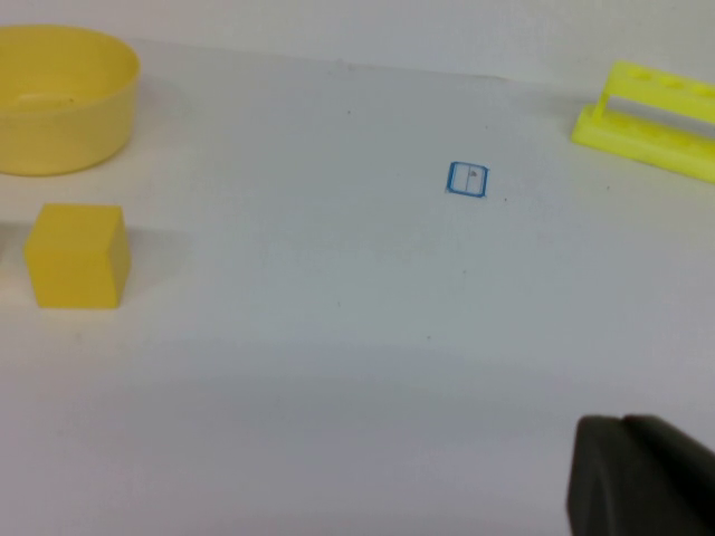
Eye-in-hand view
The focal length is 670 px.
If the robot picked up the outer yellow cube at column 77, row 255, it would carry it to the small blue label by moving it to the right in the frame.
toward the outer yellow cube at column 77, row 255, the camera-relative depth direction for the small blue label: closer
